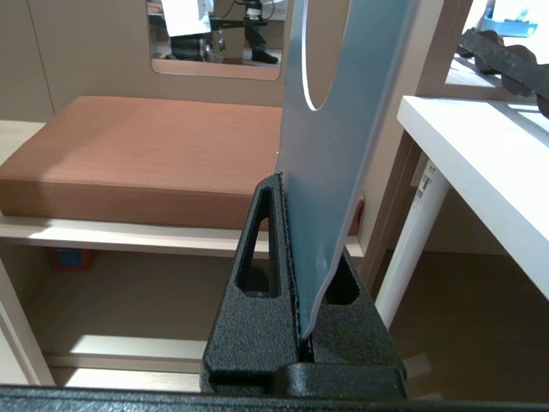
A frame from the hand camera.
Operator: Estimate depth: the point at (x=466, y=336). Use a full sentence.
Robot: By my estimate, the point at (x=466, y=336) is 106.8 centimeters from the camera.
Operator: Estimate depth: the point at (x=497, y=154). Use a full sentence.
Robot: By my estimate, the point at (x=497, y=154) is 37.3 centimeters from the camera.
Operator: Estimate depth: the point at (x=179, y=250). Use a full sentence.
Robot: By my estimate, the point at (x=179, y=250) is 62.8 centimeters from the camera.
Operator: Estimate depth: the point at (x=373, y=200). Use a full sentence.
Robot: By my estimate, the point at (x=373, y=200) is 62.2 centimeters from the camera.
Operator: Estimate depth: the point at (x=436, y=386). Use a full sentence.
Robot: By my estimate, the point at (x=436, y=386) is 94.5 centimeters from the camera.
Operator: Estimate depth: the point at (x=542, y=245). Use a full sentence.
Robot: By my estimate, the point at (x=542, y=245) is 26.8 centimeters from the camera.
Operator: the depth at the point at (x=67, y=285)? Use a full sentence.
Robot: The range from the camera to the point at (x=67, y=285) is 93.3 centimeters.
